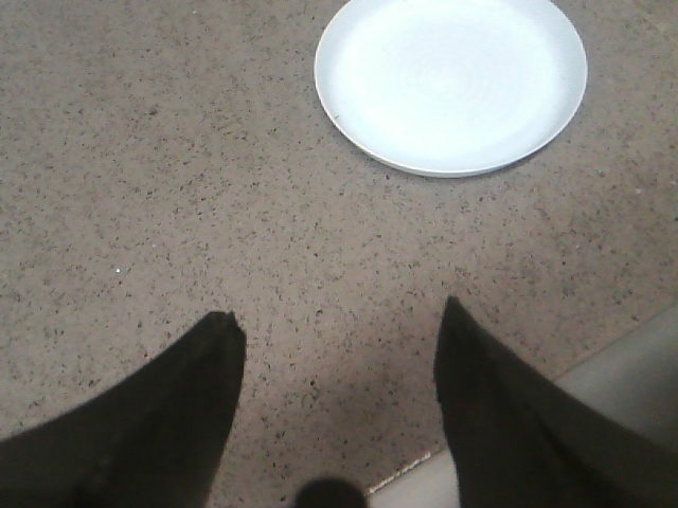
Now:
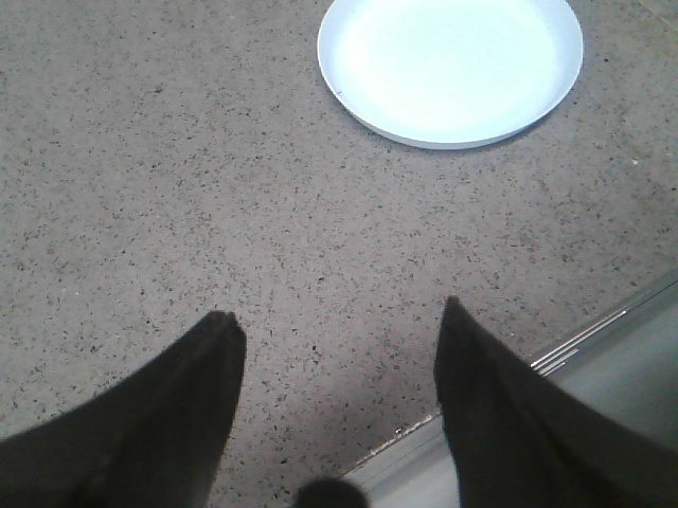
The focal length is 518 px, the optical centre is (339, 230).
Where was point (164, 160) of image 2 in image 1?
[160, 186]
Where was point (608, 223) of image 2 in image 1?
[610, 255]
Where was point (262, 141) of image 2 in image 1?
[259, 166]
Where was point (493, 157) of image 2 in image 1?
[493, 184]
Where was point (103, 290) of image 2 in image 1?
[99, 324]
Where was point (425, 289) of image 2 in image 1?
[424, 323]
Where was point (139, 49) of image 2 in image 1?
[133, 68]
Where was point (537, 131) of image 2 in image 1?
[538, 157]
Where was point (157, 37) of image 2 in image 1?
[151, 55]
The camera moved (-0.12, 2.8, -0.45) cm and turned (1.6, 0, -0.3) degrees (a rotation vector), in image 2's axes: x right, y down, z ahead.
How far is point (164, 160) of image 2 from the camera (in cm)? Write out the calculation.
Match in image 1: (160, 186)
Lens distortion: small
Without the rotation = (160, 186) rotated by (-1.6, 0, 0.3) degrees = (161, 200)
Parallax in y = 200 - 160 = 40 px
Pixels from centre = 200 - 230 = -30 px
Depth = (focal length · move down - pixels from centre · move ahead) / parallax = (518 · 2.8 - (-30) · (-0.45)) / 40 = (1450.4 - 13.5) / 40 = 1436.9 / 40 = 35.9 cm
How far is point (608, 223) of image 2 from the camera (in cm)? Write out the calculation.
Match in image 1: (610, 255)
Lens distortion: small
Without the rotation = (610, 255) rotated by (-1.6, 0, 0.3) degrees = (610, 271)
Parallax in y = 271 - 223 = 48 px
Pixels from centre = 271 - 230 = 41 px
Depth = (focal length · move down - pixels from centre · move ahead) / parallax = (518 · 2.8 - 41 · (-0.45)) / 48 = (1450.4 - (-18.45)) / 48 = 1468.85 / 48 = 30.6 cm
